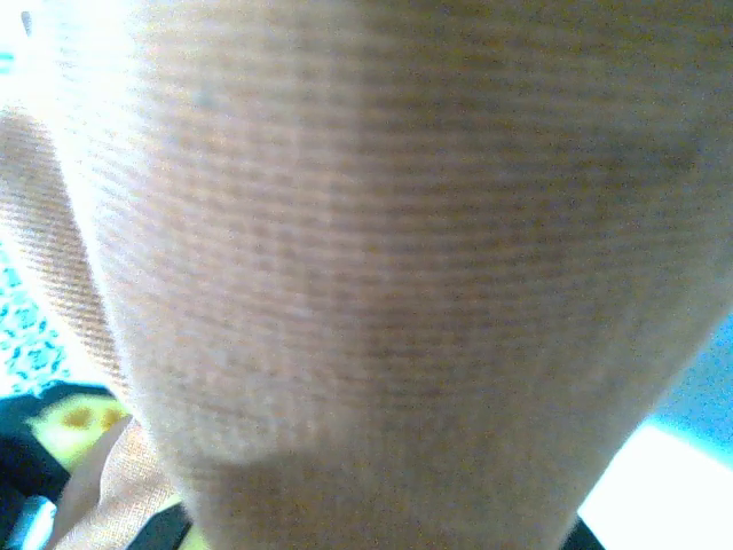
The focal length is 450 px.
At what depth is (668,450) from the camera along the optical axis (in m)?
0.088

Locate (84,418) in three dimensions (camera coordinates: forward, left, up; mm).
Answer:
(182, 115, -57)

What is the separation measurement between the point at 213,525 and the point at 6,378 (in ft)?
2.314

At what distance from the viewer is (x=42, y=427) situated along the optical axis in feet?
0.589

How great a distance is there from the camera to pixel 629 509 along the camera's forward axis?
96 mm

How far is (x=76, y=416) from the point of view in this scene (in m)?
0.180

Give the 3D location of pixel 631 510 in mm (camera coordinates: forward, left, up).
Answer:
(96, -57, -49)

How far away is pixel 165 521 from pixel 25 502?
17.1 cm

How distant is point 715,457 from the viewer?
0.082 m

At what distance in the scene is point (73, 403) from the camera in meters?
0.177

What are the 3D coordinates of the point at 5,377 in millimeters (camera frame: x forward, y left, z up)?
(588, 477, -129)

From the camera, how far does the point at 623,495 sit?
0.096m

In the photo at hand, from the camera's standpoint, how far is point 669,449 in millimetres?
87

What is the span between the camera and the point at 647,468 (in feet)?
0.299
